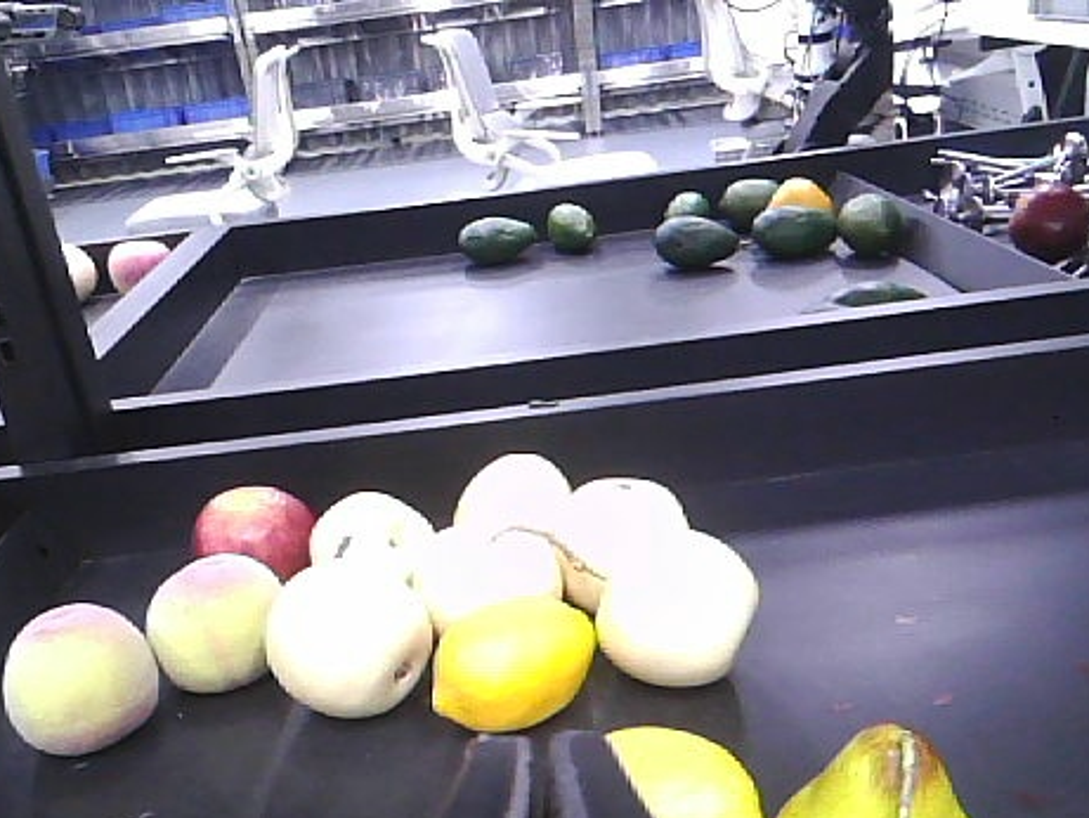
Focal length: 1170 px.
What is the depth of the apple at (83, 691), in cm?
63.4
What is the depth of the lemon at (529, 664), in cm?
59.2
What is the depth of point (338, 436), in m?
0.821
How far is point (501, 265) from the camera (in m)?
1.508
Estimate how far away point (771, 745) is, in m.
0.562
